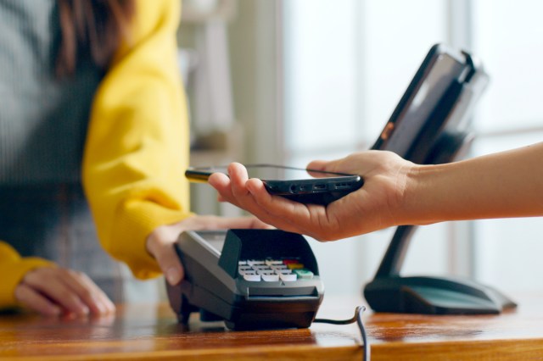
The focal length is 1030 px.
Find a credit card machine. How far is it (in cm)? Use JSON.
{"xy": [248, 279], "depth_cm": 86.8}
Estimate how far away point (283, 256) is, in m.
0.925
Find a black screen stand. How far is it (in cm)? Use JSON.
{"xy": [425, 286], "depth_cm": 109.1}
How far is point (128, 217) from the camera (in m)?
1.161
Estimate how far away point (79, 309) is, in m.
1.176
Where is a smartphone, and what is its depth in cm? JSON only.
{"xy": [292, 181], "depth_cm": 84.8}
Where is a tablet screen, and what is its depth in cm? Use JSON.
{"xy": [428, 104], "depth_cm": 103.9}
